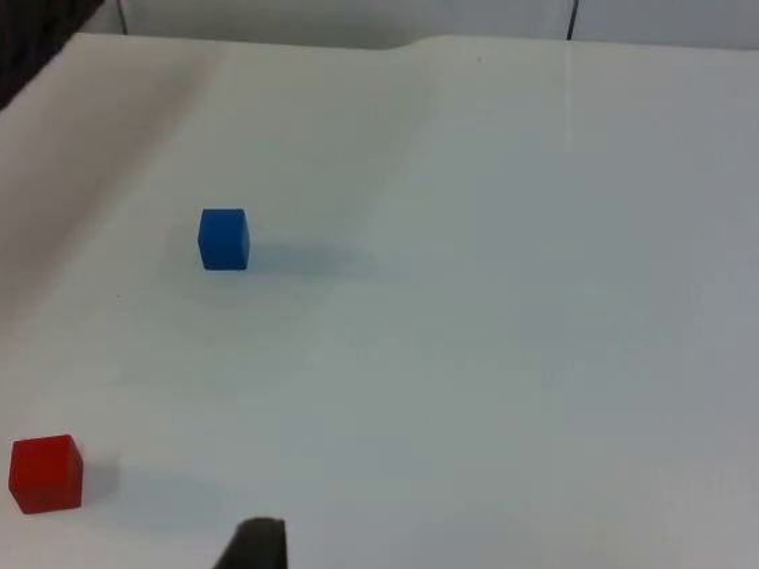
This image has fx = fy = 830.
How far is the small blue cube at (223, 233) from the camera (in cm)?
53.5
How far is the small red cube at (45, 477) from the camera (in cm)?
43.2
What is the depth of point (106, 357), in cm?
50.3
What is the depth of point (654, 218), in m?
0.572
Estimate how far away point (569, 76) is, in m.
0.684
